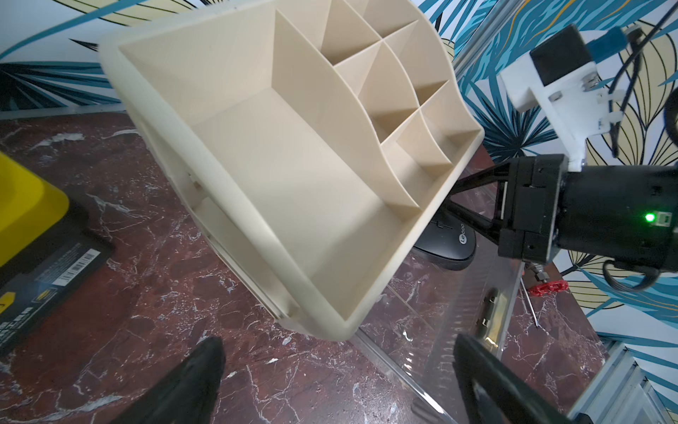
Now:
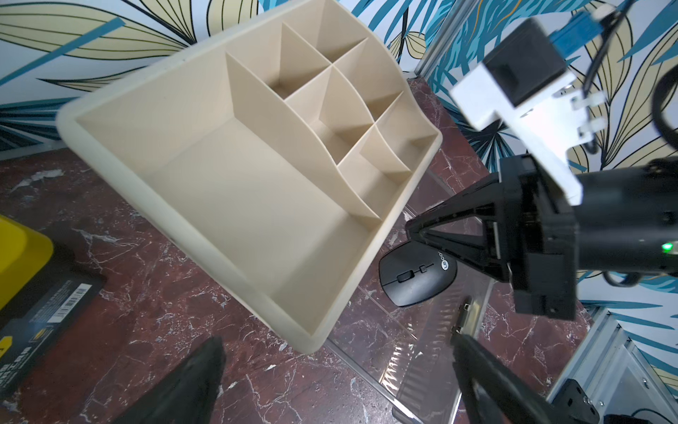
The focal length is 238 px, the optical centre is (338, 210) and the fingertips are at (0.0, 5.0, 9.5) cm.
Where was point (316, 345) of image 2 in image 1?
[348, 332]
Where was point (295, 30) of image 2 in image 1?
[344, 0]
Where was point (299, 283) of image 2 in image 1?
[330, 267]
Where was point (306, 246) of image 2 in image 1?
[340, 227]
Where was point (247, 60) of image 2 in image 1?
[295, 21]
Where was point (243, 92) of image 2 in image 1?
[288, 56]
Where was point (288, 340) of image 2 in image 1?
[317, 325]
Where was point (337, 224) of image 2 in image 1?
[371, 211]
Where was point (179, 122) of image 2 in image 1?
[220, 79]
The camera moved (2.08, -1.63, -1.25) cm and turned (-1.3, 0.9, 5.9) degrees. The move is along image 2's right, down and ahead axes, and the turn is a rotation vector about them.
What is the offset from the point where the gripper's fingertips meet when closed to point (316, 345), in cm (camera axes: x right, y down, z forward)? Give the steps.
In image 1: (348, 332)
Lens distortion: small
With the camera's turn undone = (348, 332) rotated by (1.3, -0.9, -5.9) degrees = (356, 324)
Shift in x = 356 − 316 = 40 px
Pixels from centre = 356 − 338 = 18 px
Depth = (focal length × move right − pixels from centre × move ahead) ÷ shift = (238 × 2.08 − 18 × (-1.25)) ÷ 40 = (495.04 − (-22.5)) ÷ 40 = 517.54 ÷ 40 = 12.9 cm
Right of the camera ≈ -1.2 cm
Down from the camera ≈ 6.9 cm
From the fingertips = (right, down, depth) − fingertips = (-1.2, 6.9, 12.9) − (0.0, 5.0, 9.5) = (-1.2, 1.9, 3.4) cm
Would the fingertips close on that exact spot? no
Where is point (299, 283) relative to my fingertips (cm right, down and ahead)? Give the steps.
In image 1: (330, 267)
Lens distortion: small
With the camera's turn undone = (330, 267) rotated by (1.3, -0.9, -5.9) degrees = (332, 262)
Shift in x = 332 − 299 = 33 px
Pixels from centre = 332 − 338 = -6 px
Depth = (focal length × move right − pixels from centre × move ahead) ÷ shift = (238 × 2.08 − (-6) × (-1.25)) ÷ 33 = (495.04 − 7.5) ÷ 33 = 487.54 ÷ 33 = 14.8 cm
Right of the camera ≈ -2.4 cm
Down from the camera ≈ 4.3 cm
From the fingertips = (right, down, depth) − fingertips = (-2.4, 4.3, 14.8) − (0.0, 5.0, 9.5) = (-2.4, -0.7, 5.3) cm
Would the fingertips close on that exact spot? no
